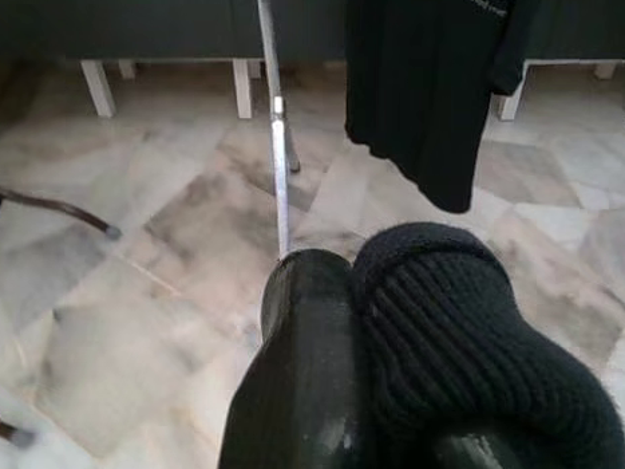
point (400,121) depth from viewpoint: 1001 mm
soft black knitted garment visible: yes
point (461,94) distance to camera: 824 mm
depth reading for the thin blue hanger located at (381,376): not visible
